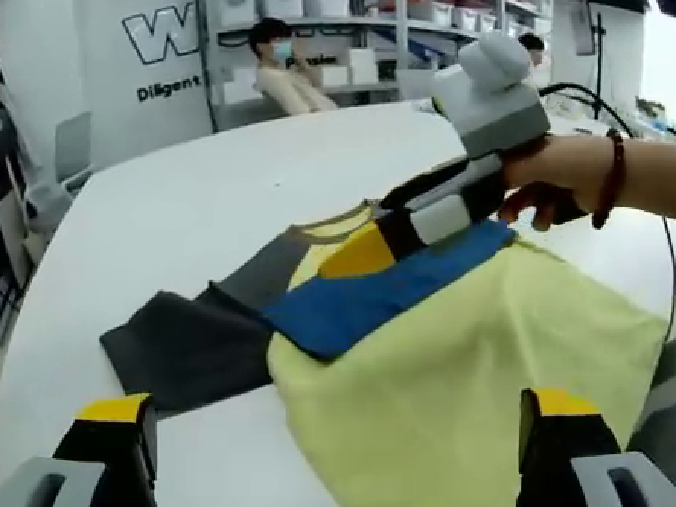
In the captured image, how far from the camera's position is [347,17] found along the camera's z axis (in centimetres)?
186.9

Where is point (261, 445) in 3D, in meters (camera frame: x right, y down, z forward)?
(-0.053, 0.135, 0.194)

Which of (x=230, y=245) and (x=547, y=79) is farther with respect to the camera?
(x=547, y=79)

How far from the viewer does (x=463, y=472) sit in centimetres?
16.6

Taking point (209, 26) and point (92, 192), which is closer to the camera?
point (92, 192)

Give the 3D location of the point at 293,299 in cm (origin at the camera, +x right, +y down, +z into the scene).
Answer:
(-4.3, 4.4, 30.8)

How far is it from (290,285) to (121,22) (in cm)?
269.3

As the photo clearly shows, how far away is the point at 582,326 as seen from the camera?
249 millimetres

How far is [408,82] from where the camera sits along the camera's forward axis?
1320mm

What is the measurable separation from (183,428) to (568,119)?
1.79m

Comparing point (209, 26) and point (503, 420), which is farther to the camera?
point (209, 26)

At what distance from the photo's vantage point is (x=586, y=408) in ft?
0.24

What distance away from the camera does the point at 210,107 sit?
231.2 cm

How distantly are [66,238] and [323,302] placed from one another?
1.816 ft

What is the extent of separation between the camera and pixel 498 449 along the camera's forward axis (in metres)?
0.17

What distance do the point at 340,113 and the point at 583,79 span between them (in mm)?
4362

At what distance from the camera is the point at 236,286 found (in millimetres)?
332

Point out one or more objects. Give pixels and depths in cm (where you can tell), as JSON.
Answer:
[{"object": "black cable", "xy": [673, 273]}, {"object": "white table", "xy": [204, 192], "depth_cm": 55.8}, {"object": "grey sleeve", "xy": [184, 346], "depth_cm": 26.1}, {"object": "blue sleeve", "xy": [372, 296], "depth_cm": 30.6}]
